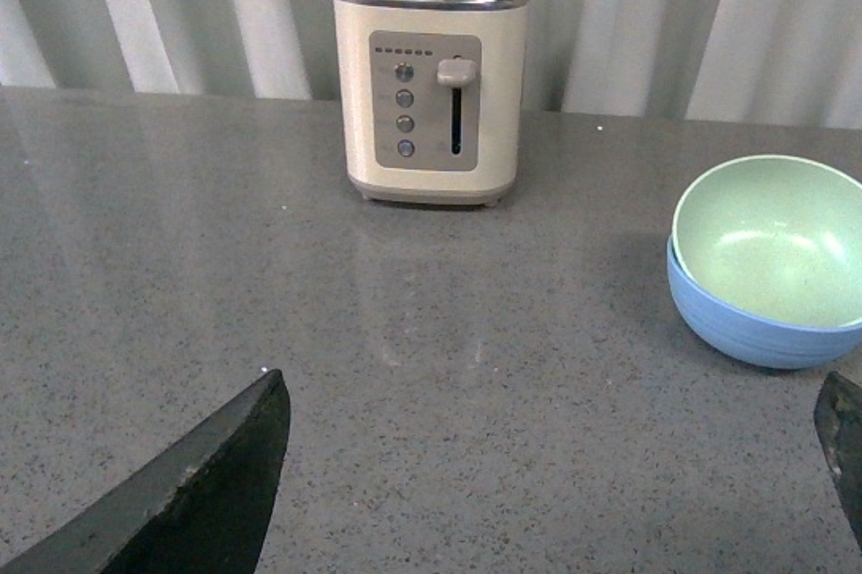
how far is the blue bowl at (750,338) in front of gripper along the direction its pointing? about 20.8 cm
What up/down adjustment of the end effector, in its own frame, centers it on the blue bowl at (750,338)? down by 14.5 cm
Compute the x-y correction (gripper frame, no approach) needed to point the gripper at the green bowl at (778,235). right by 19.7 cm, down by 13.6 cm
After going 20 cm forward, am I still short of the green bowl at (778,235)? yes
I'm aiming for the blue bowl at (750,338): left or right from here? right
